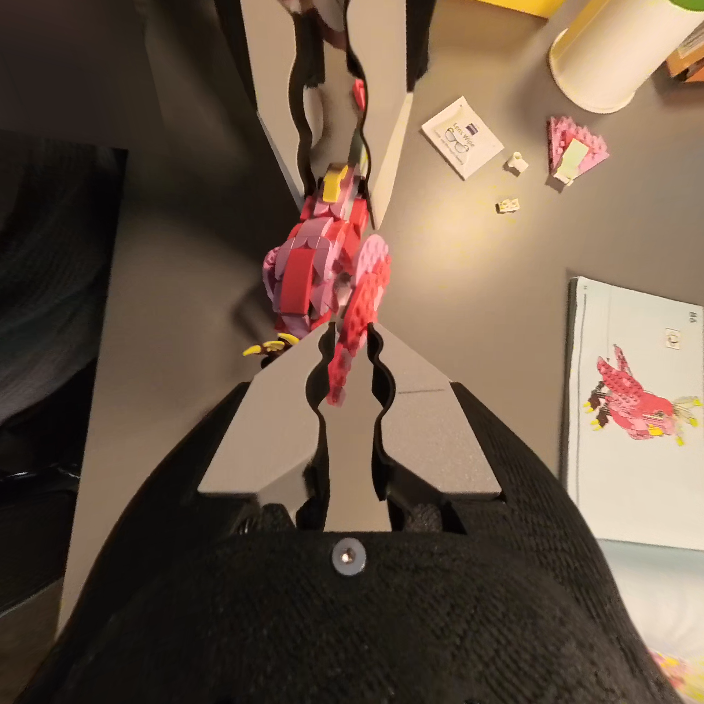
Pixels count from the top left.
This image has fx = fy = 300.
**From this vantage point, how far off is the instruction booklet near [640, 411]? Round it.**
around 9 inches

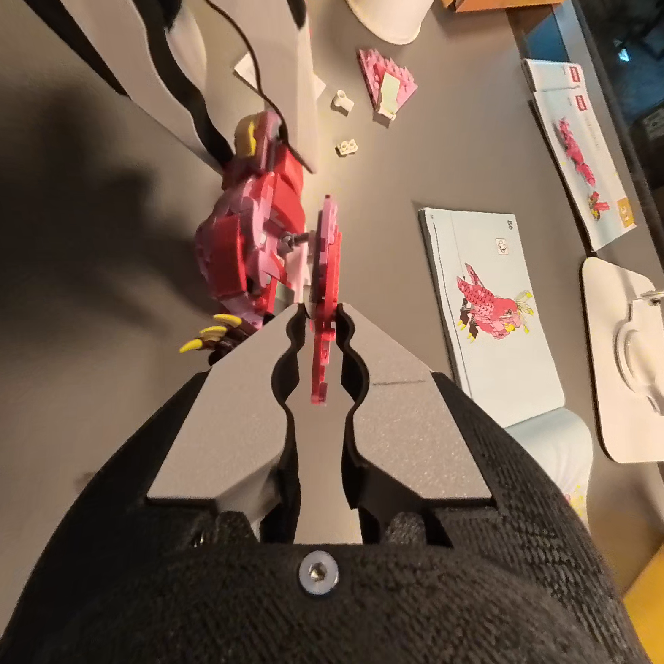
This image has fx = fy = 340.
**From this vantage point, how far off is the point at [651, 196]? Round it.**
around 87 inches

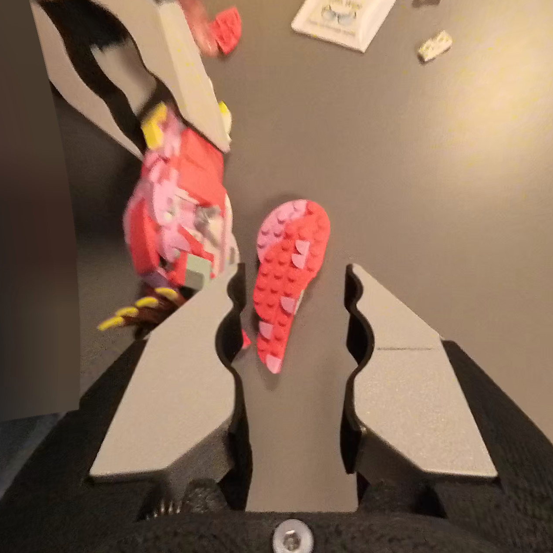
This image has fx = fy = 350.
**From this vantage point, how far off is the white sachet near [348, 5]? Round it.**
around 9 inches

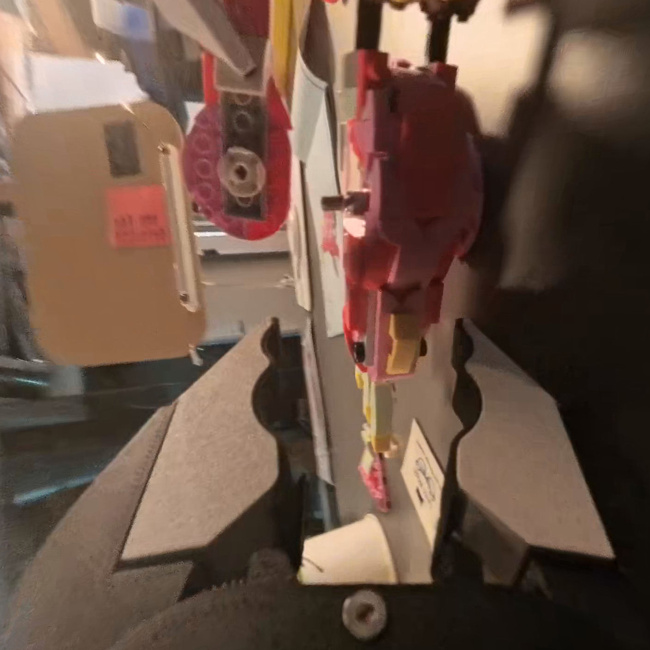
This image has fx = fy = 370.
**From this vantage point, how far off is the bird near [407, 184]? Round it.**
around 4 inches

